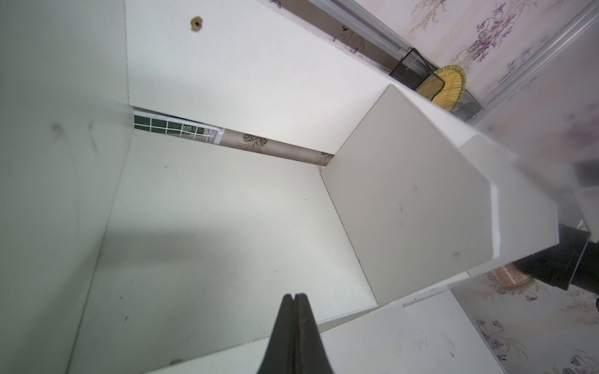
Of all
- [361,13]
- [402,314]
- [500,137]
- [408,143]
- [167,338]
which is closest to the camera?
[167,338]

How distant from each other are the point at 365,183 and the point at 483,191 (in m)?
0.083

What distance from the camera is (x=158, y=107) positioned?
139 mm

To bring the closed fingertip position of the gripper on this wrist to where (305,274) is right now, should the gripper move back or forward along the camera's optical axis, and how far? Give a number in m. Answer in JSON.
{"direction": "forward", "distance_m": 0.061}

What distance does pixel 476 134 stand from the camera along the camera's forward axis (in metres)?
0.277

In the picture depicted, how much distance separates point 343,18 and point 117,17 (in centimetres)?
33.1

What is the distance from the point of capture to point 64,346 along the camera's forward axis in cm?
7.7

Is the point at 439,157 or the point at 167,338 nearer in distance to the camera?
the point at 167,338

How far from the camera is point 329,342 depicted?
38.2 centimetres

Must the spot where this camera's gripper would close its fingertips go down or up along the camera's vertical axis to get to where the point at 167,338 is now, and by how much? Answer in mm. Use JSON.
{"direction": "down", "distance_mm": 18}

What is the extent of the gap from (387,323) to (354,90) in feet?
1.622

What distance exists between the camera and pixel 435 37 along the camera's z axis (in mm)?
460

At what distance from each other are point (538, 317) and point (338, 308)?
810 millimetres

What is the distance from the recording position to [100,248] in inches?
4.22

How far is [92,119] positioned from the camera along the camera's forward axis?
7.9 centimetres

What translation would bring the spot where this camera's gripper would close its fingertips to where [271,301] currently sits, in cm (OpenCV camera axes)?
(-1.6, 1.9, 3.8)

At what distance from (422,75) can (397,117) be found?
36.1 centimetres

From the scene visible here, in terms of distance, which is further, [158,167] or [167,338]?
[158,167]

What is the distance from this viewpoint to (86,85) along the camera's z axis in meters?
0.073

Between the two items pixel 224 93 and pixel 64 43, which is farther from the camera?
pixel 224 93

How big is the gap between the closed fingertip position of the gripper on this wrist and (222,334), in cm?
4.8

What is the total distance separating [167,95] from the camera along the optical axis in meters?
0.136

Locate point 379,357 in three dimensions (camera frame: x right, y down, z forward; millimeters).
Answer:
(165, 319, 411)

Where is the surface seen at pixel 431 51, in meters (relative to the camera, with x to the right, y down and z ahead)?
(0.312, -0.287, 0.483)

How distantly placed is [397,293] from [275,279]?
0.097 m

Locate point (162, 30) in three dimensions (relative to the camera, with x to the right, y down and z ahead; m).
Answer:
(-0.071, -0.076, 0.111)

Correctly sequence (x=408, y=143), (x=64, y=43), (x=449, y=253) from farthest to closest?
1. (x=408, y=143)
2. (x=449, y=253)
3. (x=64, y=43)
